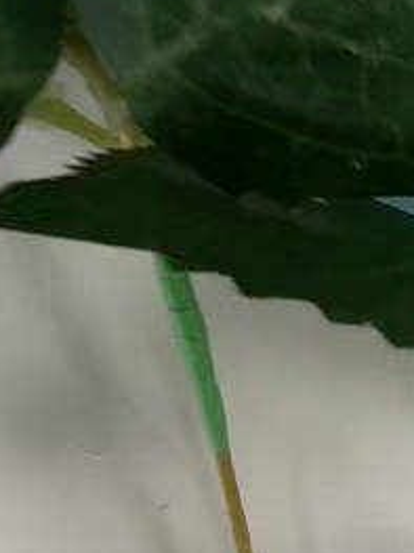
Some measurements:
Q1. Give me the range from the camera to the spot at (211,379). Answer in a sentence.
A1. As far as I can tell, the spot at (211,379) is 5.4 in from the camera.

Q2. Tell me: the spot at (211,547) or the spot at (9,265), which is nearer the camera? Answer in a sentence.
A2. Of the spot at (211,547) and the spot at (9,265), nearest the camera position is the spot at (9,265).

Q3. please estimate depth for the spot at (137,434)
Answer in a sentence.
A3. The depth of the spot at (137,434) is 5.5 in.

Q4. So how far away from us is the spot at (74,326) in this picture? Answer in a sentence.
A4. The distance between the lens and the spot at (74,326) is 5.2 in.

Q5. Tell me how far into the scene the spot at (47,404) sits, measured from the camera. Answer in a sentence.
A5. The spot at (47,404) sits 5.4 in from the camera.

